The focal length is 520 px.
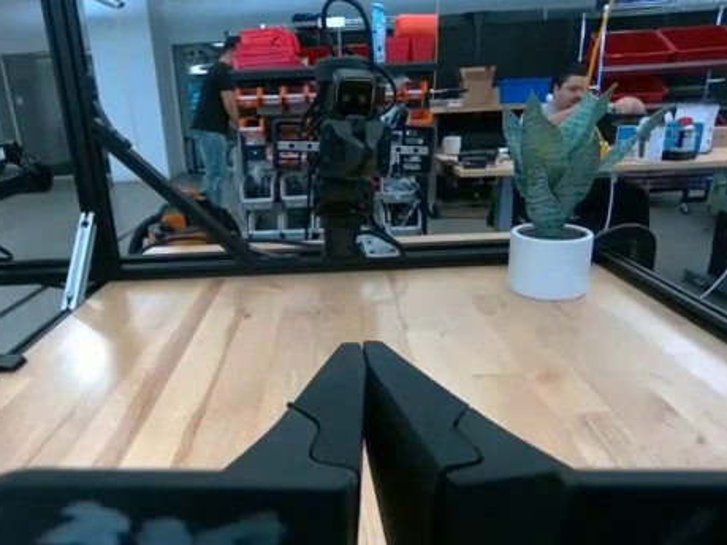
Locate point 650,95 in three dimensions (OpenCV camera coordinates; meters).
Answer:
(1.815, -1.128, 3.471)

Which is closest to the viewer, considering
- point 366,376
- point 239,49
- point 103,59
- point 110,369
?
point 366,376

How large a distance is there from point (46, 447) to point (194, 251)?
0.45 metres

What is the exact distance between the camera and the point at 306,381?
46.5 cm

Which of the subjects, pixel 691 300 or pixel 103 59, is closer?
pixel 691 300

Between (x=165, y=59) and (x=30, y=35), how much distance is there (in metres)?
1.09

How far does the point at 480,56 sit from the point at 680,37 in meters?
1.23

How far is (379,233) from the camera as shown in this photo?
0.78 meters

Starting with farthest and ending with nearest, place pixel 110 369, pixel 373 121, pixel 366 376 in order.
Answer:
pixel 373 121 > pixel 110 369 > pixel 366 376

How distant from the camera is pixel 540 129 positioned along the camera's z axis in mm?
572

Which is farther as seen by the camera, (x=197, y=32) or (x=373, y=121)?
(x=197, y=32)

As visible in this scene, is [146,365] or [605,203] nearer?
[146,365]

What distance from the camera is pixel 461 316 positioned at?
0.59 metres

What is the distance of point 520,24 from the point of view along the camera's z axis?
363.8 centimetres

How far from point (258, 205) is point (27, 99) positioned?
3.27m

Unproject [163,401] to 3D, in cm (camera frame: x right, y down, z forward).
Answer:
(-17.5, 11.3, 43.2)

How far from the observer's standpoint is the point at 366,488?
336mm

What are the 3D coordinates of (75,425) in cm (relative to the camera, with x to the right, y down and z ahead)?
(-23.7, 12.6, 39.7)

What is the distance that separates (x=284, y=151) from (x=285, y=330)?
1.68m

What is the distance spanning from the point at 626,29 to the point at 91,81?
13.321 feet

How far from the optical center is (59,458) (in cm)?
35.9

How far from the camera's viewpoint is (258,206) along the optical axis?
2.16 m

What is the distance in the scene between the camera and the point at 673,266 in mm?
2829
